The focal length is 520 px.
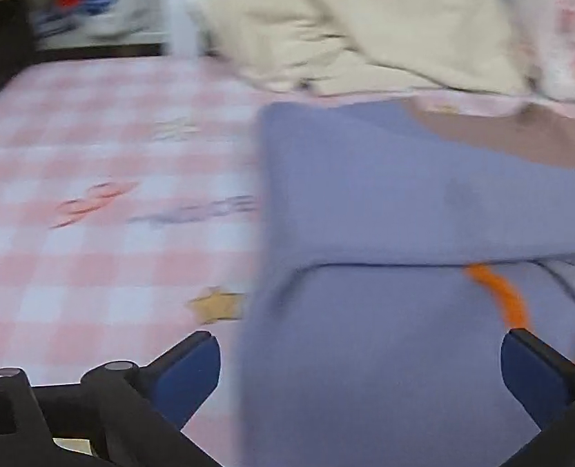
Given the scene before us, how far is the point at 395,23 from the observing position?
1.550ft

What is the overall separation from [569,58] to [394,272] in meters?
0.36

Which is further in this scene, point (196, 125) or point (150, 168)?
point (196, 125)

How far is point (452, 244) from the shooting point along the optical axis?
286mm

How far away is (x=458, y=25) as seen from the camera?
18.76 inches

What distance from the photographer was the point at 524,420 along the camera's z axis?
200mm

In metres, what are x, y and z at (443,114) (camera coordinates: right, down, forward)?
(0.130, -0.100, 0.413)

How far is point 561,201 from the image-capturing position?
0.32 m

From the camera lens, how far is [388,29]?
1.546 feet

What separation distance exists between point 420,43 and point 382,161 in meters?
0.20

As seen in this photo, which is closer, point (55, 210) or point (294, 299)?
point (294, 299)

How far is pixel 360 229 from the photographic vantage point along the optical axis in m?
0.29

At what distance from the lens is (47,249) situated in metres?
0.29

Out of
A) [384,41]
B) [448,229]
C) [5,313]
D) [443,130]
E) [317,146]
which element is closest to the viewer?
[5,313]

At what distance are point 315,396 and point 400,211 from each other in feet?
0.45

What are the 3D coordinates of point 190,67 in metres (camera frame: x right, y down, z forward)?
(-0.100, -0.164, 0.495)

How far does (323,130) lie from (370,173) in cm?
5.2

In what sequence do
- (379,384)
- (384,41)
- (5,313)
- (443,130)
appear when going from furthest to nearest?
(384,41), (443,130), (5,313), (379,384)

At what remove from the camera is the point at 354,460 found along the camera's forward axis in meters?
0.19

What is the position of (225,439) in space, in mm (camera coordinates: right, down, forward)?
(-28, 86, 205)

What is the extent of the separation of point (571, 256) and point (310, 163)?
175mm

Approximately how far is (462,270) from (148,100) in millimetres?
310

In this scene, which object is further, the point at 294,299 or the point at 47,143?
the point at 47,143
